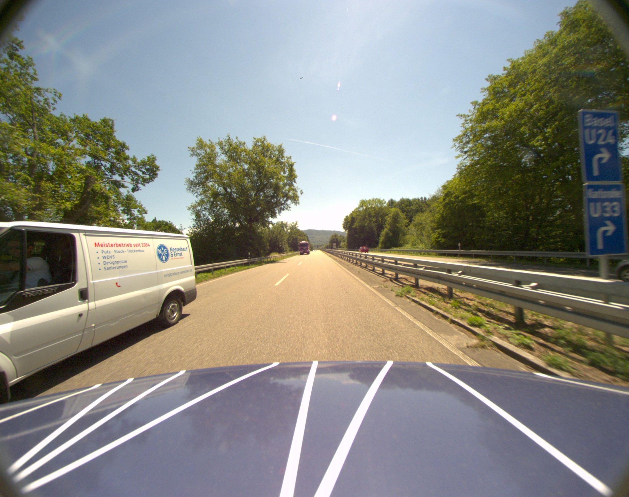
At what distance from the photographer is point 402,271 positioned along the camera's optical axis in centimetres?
967

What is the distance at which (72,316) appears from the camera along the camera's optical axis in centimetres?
273

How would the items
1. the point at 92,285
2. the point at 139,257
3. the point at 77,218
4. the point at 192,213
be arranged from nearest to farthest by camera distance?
1. the point at 92,285
2. the point at 139,257
3. the point at 77,218
4. the point at 192,213

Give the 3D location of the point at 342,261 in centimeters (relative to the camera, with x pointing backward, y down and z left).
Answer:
(-2440, 115, -294)

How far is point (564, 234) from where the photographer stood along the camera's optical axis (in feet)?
51.9

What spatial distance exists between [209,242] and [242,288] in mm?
16589

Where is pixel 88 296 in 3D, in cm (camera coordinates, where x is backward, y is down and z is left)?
(-293, 61, 301)

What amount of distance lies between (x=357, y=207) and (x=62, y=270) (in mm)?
74100

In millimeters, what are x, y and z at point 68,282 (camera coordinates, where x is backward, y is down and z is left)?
(-3034, 425, 3400)

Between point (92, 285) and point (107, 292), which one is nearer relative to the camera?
point (92, 285)

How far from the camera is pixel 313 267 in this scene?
18637mm

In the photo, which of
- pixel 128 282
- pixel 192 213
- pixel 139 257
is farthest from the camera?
pixel 192 213

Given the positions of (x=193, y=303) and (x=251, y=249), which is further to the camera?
(x=251, y=249)

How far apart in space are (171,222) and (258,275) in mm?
52171

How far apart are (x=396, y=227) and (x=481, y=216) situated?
32149 mm

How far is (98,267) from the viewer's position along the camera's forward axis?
10.3 feet

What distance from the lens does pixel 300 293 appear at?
8.28 meters

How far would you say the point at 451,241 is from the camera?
81.9ft

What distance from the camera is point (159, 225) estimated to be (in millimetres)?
51369

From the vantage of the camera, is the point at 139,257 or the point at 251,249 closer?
the point at 139,257

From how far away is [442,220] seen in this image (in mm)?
27361

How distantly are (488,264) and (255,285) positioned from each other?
16036 millimetres

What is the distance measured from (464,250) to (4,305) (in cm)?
2857
